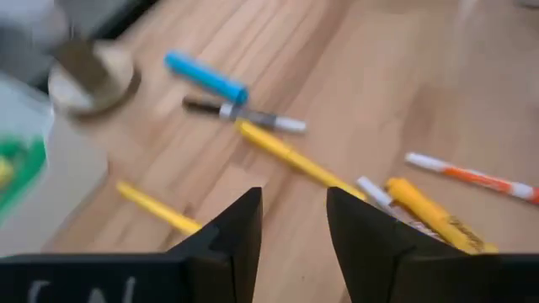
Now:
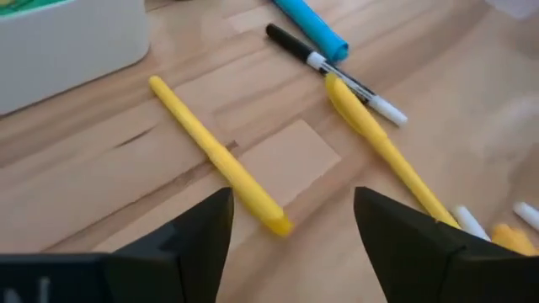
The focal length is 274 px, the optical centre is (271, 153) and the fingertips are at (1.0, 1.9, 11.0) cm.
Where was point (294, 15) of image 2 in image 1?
[201, 79]
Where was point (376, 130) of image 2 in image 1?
[281, 150]
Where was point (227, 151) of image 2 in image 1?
[183, 216]
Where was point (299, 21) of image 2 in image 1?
[206, 82]
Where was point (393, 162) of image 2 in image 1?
[303, 168]
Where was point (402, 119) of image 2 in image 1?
[303, 128]
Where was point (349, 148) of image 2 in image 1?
[271, 167]
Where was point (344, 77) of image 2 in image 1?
[250, 115]
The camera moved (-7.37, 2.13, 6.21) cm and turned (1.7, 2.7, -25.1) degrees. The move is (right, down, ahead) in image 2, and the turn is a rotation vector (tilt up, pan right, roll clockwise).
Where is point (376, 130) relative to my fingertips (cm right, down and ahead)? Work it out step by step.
In image 1: (281, 150)
Lens distortion: small
Corrected for the turn = (281, 150) rotated by (-1.7, -2.7, 25.1) degrees = (267, 160)
Shift in x = 267 - 376 = -109 px
Pixels from centre = 267 - 271 = -4 px
Depth = (focal length · move right - pixels from centre · move ahead) / shift = (274 · (-7.37) - (-4) · 6.21) / (-109) = (-2019.38 - (-24.84)) / (-109) = -1994.54 / (-109) = 18.3 cm
Right of the camera = (x - centre x) · depth / focal length = (376 - 271) · 18.3 / 274 = 7.0 cm
Down from the camera = (y - centre y) · depth / focal length = (130 - 153) · 18.3 / 274 = -1.5 cm
From the fingertips = (right, down, depth) - fingertips = (7.0, -1.5, 18.3) - (1.0, 1.9, 11.0) = (6.0, -3.4, 7.3) cm
Between the fingers? no
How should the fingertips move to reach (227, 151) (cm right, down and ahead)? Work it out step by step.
In image 1: (183, 216)
Lens distortion: small
Corrected for the turn = (183, 216) rotated by (-1.7, -2.7, 25.1) degrees = (148, 178)
Shift in x = 148 - 227 = -79 px
Pixels from centre = 148 - 271 = -123 px
Depth = (focal length · move right - pixels from centre · move ahead) / shift = (274 · (-7.37) - (-123) · 6.21) / (-79) = (-2019.38 - (-763.83)) / (-79) = -1255.55 / (-79) = 15.9 cm
Right of the camera = (x - centre x) · depth / focal length = (227 - 271) · 15.9 / 274 = -2.6 cm
Down from the camera = (y - centre y) · depth / focal length = (151 - 153) · 15.9 / 274 = -0.1 cm
From the fingertips = (right, down, depth) - fingertips = (-2.6, -0.1, 15.9) - (1.0, 1.9, 11.0) = (-3.6, -2.0, 4.9) cm
Between the fingers? no
